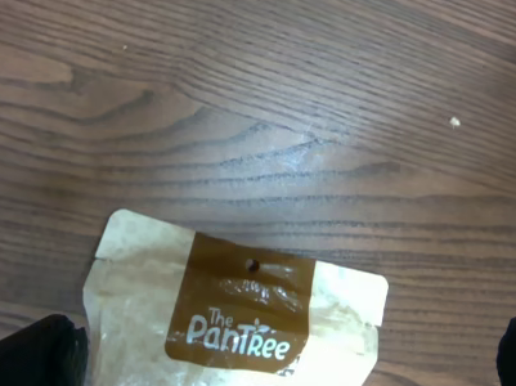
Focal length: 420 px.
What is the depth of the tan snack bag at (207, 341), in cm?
21.7
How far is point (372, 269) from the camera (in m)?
0.25
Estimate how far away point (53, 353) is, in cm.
8.5
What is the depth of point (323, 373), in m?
0.22
